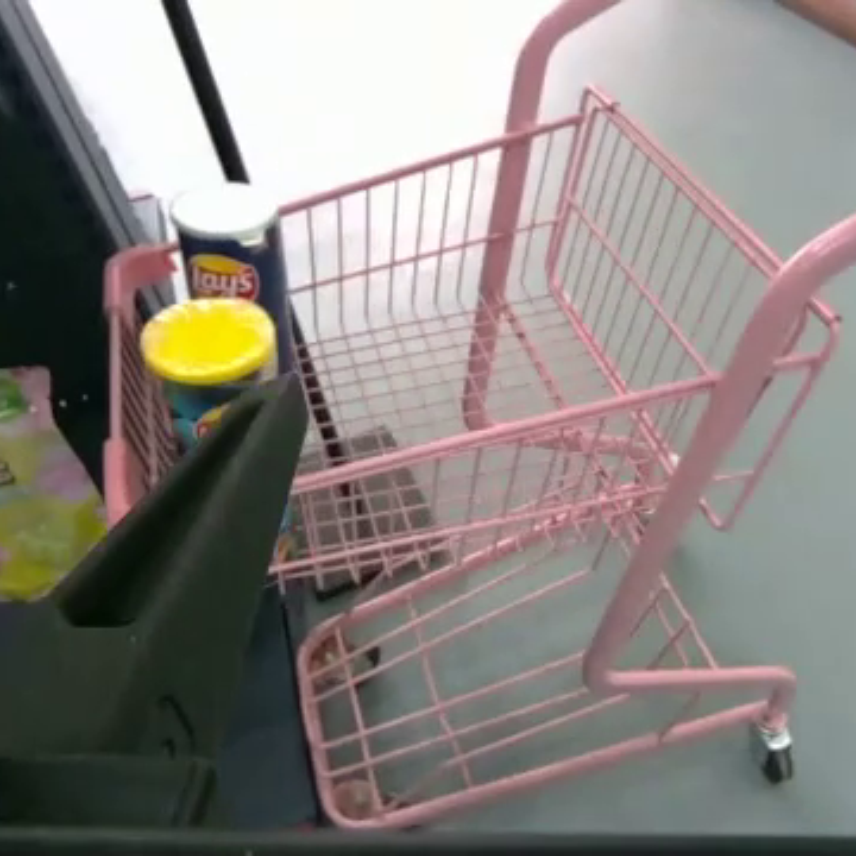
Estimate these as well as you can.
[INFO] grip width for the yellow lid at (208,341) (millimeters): 69
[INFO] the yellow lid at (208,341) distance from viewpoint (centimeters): 42.0
